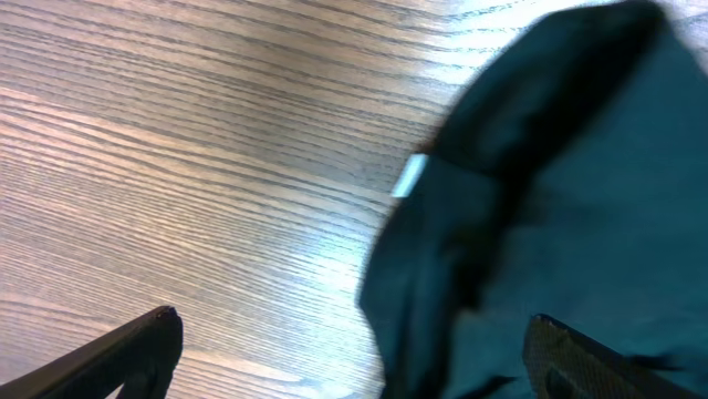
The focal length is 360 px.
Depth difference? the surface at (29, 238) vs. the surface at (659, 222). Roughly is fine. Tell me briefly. Looks like 3 inches.
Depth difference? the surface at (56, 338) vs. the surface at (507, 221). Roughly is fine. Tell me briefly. Looks like 4 inches.
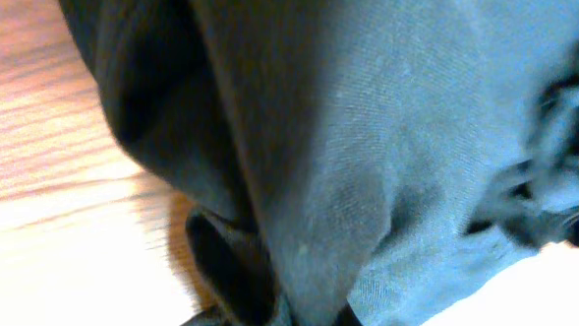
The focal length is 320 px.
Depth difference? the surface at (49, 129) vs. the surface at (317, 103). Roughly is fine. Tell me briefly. Looks like 1 inch.
